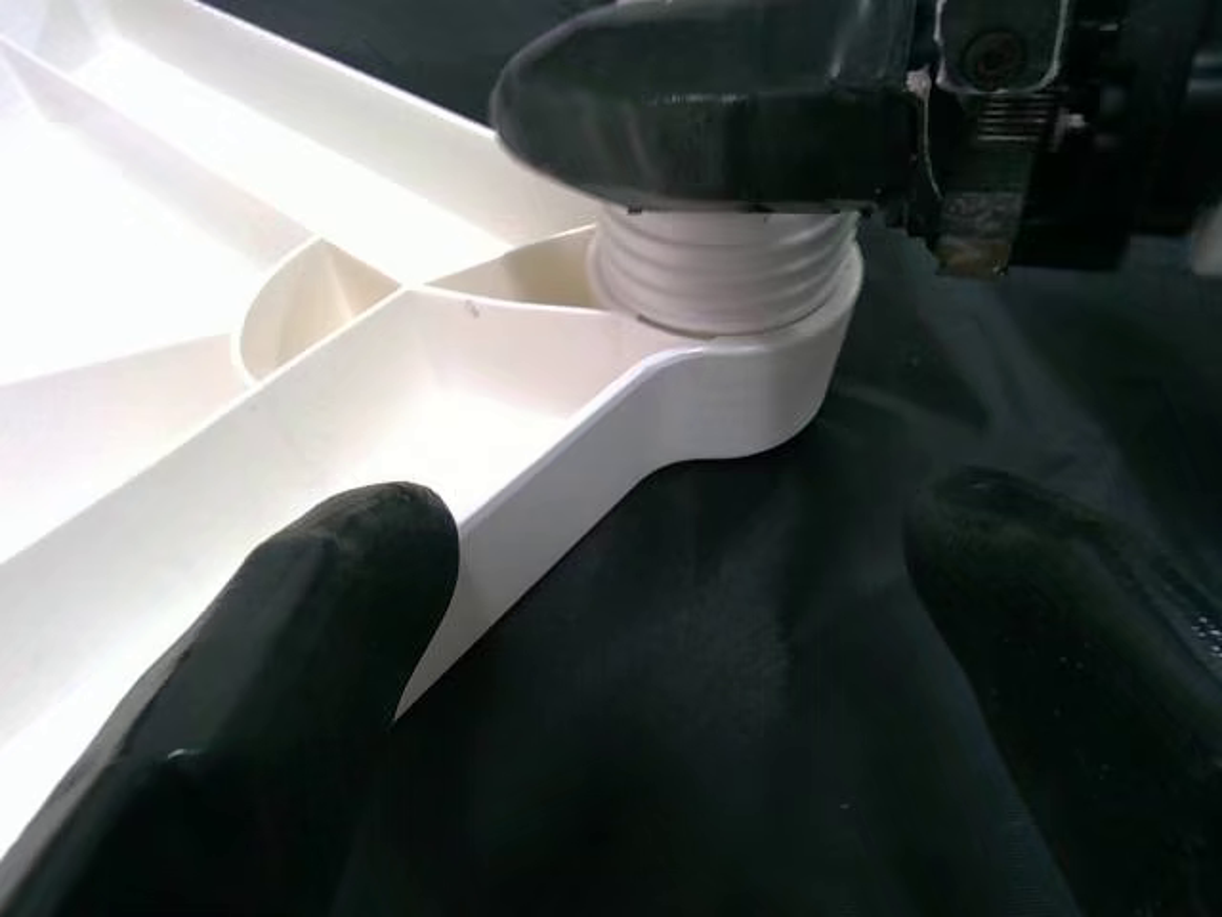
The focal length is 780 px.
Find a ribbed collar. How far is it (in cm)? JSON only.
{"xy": [726, 268], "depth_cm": 13.7}
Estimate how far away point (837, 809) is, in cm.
13.4
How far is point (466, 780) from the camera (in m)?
0.137
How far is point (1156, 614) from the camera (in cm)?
6.4
